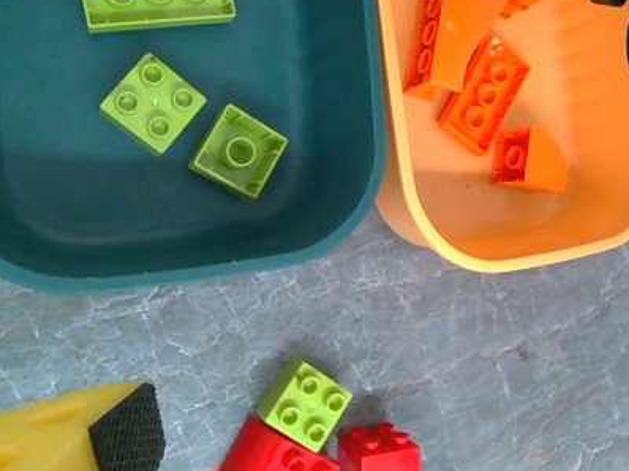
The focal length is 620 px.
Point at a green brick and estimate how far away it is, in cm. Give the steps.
Pixel: (152, 103)
Edge pixels: (123, 81), (182, 129)
Span in pixels = sqrt((182 - 123)^2 + (129 - 81)^2) = 76 px
Actual span: about 3.1 cm
Distance = focal length * actual span / span in pixels = 620 * 3.1 / 76 = 25.3 cm
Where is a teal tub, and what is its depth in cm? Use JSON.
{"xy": [32, 182], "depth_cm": 25.9}
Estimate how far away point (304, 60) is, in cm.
31.2
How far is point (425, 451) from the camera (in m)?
0.339
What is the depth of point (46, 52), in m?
0.265
